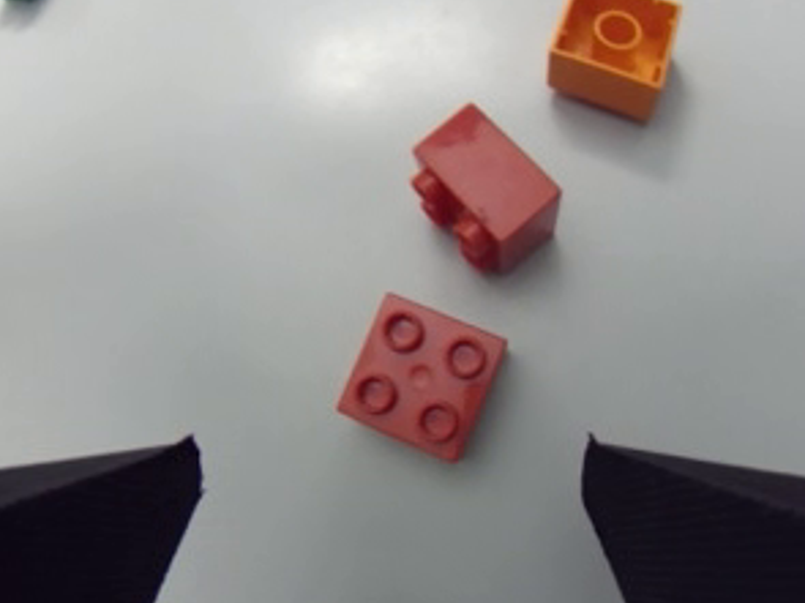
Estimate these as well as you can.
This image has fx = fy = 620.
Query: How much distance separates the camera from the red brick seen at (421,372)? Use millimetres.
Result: It's 143 millimetres away.
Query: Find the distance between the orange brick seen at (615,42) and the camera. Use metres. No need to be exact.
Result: 0.16 metres, roughly.
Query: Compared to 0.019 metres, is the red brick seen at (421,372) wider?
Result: Yes
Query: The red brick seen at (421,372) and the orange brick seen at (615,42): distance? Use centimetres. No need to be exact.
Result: I get 11 centimetres.
